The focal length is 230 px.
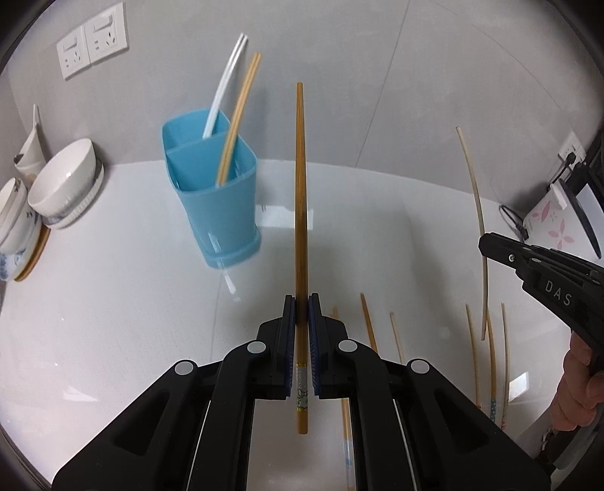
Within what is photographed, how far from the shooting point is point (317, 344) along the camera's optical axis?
0.267 ft

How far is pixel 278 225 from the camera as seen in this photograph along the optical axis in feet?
1.045

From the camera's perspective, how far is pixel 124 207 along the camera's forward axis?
307mm

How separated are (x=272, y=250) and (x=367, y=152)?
0.237 meters

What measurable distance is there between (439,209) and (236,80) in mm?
410

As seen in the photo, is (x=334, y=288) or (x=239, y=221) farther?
(x=334, y=288)

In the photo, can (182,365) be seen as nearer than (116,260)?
Yes

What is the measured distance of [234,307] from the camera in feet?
0.831

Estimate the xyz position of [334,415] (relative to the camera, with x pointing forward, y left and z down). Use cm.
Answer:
(20.0, -3.7, 17.9)

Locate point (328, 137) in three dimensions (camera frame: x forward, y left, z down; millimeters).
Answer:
(344, -46, -181)

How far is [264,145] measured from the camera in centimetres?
35.8

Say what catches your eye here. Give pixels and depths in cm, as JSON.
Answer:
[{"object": "white chopstick", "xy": [223, 90], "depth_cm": 22.6}, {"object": "blue two-compartment holder", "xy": [214, 196], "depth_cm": 17.7}, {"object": "tan chopstick", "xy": [237, 117], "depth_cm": 21.1}, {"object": "brown chopstick", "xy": [299, 188], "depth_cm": 13.4}, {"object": "counter", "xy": [113, 302], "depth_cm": 22.8}]

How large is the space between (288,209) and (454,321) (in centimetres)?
29.7

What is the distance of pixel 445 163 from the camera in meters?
0.365

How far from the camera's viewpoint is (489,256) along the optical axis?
0.458 feet

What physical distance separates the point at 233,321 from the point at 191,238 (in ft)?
0.422

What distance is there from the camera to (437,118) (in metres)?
0.287
